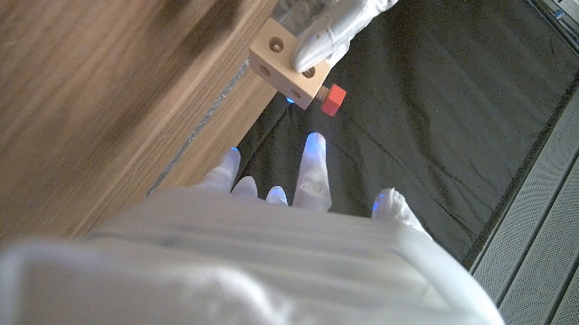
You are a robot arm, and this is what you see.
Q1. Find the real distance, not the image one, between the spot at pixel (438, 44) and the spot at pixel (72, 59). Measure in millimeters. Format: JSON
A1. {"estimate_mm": 924}

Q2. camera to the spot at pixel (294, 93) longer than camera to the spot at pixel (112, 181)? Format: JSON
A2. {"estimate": false}

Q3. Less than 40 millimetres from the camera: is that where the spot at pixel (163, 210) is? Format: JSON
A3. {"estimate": false}

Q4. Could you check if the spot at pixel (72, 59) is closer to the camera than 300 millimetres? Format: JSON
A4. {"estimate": true}

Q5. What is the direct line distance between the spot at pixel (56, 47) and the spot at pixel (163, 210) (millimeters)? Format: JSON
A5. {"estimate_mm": 138}

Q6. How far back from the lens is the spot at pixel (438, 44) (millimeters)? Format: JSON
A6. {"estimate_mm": 698}

